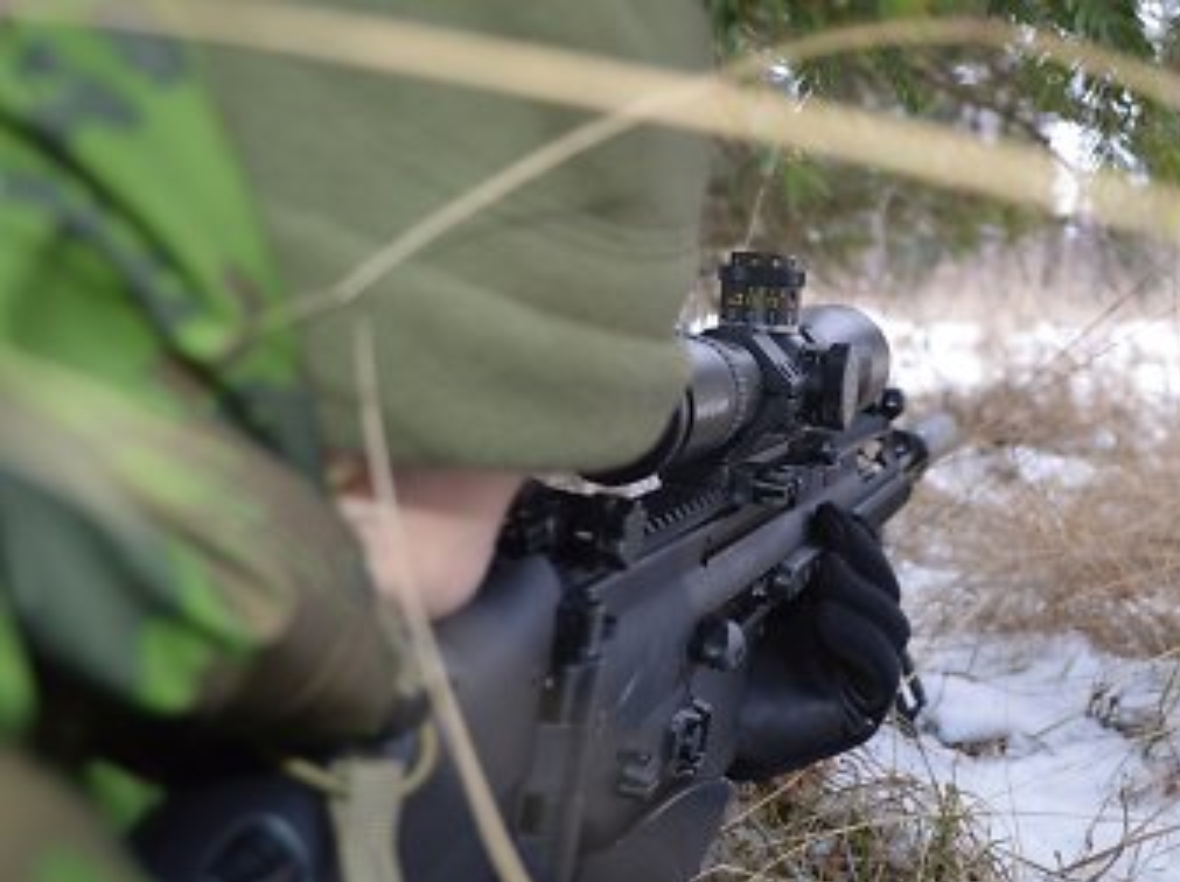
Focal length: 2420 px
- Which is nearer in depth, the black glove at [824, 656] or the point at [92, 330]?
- the point at [92, 330]
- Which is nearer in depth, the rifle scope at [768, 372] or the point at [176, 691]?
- the point at [176, 691]
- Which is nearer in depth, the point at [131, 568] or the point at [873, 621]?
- the point at [131, 568]
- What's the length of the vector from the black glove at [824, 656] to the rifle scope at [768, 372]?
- 17.3 centimeters
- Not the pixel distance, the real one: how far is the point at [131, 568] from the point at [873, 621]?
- 60.9 centimeters
